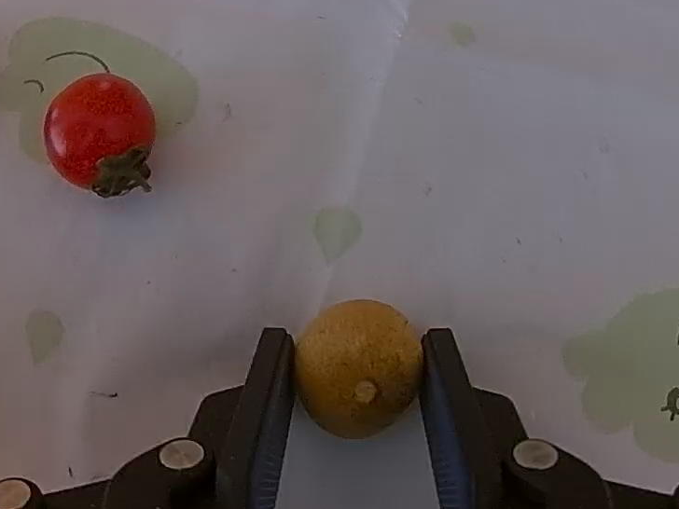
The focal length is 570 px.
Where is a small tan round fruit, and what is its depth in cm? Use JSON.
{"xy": [356, 351], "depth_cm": 10.6}
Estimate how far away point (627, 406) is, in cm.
11.8
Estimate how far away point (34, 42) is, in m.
0.150
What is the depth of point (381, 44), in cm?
14.9
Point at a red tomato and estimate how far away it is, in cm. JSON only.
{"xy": [97, 120], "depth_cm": 12.0}
